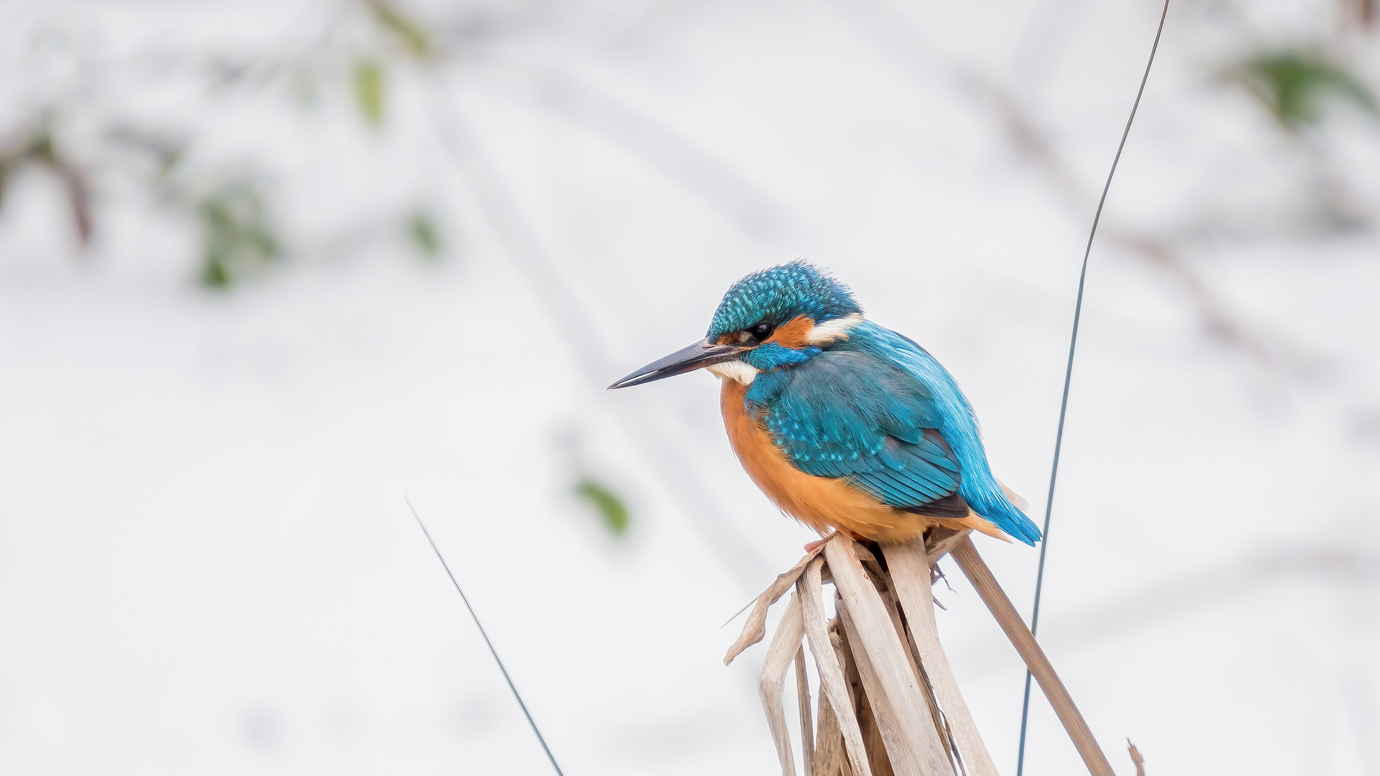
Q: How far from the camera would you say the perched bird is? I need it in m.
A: Roughly 0.430 m.
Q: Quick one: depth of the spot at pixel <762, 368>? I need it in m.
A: Roughly 0.450 m.
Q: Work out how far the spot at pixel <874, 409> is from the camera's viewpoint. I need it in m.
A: Roughly 0.429 m.
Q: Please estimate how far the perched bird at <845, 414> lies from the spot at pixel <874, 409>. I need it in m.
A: Roughly 0.008 m.
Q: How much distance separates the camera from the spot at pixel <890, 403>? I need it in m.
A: Roughly 0.427 m.
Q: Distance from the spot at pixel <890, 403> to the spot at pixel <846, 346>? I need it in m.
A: Roughly 0.024 m.
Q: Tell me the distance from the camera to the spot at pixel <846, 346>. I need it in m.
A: Roughly 0.442 m.
